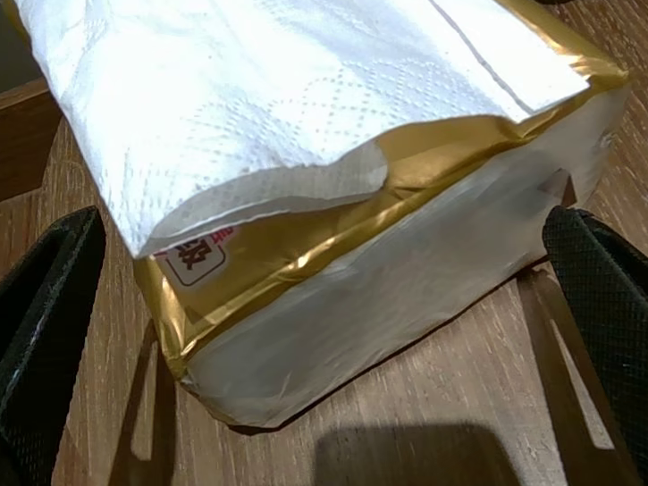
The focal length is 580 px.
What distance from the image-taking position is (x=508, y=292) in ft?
0.51

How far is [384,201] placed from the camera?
107 mm

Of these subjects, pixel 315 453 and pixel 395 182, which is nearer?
pixel 395 182

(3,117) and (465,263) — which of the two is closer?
(465,263)

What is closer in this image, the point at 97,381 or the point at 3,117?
the point at 97,381

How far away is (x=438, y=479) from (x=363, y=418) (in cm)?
2.2

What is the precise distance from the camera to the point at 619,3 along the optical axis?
0.20 m

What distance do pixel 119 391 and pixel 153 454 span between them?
0.02 meters

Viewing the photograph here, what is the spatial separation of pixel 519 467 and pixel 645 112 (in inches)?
4.35

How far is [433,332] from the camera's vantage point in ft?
0.50

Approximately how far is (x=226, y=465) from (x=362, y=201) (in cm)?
7.9

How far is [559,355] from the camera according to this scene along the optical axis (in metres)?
0.14

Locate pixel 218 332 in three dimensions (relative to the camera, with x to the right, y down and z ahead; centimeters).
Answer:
(-2.1, 1.7, 11.0)

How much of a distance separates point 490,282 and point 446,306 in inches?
0.53

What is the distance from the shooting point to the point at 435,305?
0.14 m

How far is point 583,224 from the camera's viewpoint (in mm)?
103

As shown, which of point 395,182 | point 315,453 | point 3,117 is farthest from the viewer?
point 3,117

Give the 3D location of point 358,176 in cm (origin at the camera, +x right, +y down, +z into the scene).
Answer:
(0.6, -1.2, 10.3)

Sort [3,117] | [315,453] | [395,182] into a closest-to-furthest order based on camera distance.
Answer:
[395,182] < [315,453] < [3,117]

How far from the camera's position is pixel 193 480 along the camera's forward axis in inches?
5.58

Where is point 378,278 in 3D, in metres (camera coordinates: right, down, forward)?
(0.011, 0.007, 0.118)

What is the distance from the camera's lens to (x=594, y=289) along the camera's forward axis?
0.321 feet
